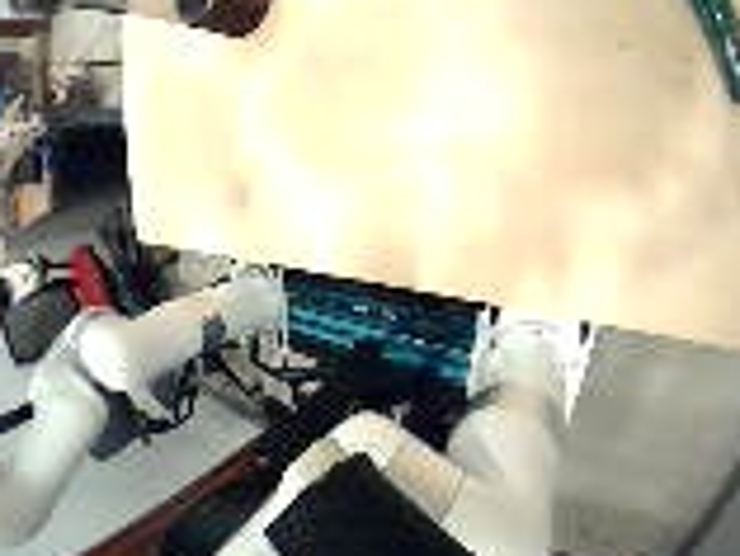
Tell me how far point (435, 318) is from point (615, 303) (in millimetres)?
220

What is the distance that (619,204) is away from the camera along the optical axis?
29.6 cm

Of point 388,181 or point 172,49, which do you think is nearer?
point 388,181

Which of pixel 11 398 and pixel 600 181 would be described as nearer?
pixel 600 181

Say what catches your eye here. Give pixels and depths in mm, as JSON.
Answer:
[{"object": "pale wooden counter", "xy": [459, 96], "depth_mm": 341}]

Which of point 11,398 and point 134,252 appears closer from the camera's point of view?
point 11,398

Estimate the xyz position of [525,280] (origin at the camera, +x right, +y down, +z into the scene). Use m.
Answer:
(0.162, 0.003, 0.360)

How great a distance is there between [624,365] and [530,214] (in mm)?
894

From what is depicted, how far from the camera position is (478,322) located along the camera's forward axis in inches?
17.17

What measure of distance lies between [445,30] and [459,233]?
0.706 ft

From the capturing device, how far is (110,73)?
171.0 cm

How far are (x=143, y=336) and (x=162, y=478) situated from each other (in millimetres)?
1464

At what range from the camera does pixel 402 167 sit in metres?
0.392

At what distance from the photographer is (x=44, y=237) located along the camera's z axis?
1.869 metres

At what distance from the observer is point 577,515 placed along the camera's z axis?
1.099m

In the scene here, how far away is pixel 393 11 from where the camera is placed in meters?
0.341

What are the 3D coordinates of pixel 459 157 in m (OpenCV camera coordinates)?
(0.096, -0.124, 0.360)

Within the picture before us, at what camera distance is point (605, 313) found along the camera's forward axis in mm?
326
